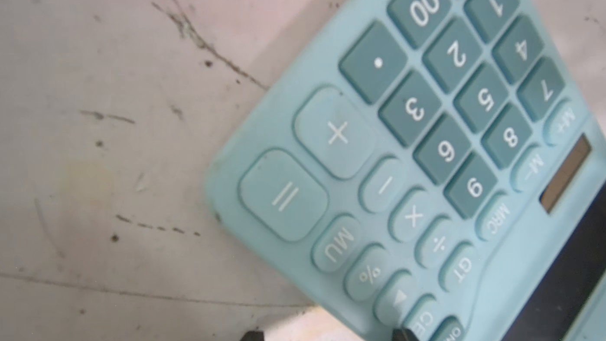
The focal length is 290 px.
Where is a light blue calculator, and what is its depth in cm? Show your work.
Pixel: (421, 176)
Edge pixels: (350, 328), (565, 67)
Apparent size = √((565 - 350)² + (328 - 67)²) = 338 px
Actual size ≈ 11.6 cm
Distance from the camera = focal length · actual size / apparent size = 290 · 11.6 / 338 = 10.0 cm
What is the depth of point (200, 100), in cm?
8.0
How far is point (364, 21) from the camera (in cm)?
8.1
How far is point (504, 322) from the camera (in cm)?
11.0
